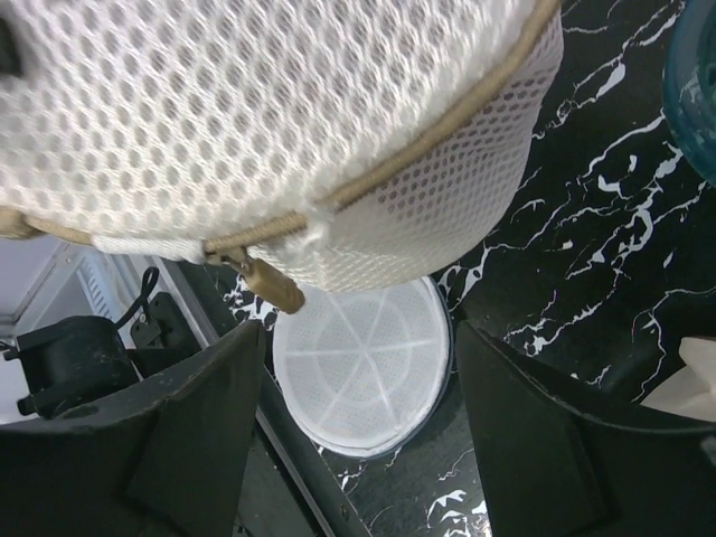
Between pixel (157, 243) and pixel (156, 299), which is nearer the lens? Use a full sentence.
Answer:
The nearer to the camera, of pixel (156, 299) and pixel (157, 243), is pixel (157, 243).
In three-dimensional space, how far apart are pixel (418, 471) and pixel (150, 399)? Use a full sentence.
Answer:
The estimated distance from pixel (150, 399) to pixel (418, 471) is 28.7 centimetres.
how far away is pixel (150, 399) from the camera in this shot
Use a full sentence.
Answer:
The distance between the lens and pixel (150, 399) is 8.3 centimetres.
dist pixel (487, 355) to pixel (157, 243)? Use a full sentence.
Answer:
distance from pixel (487, 355) to pixel (157, 243) is roughly 8.1 centimetres
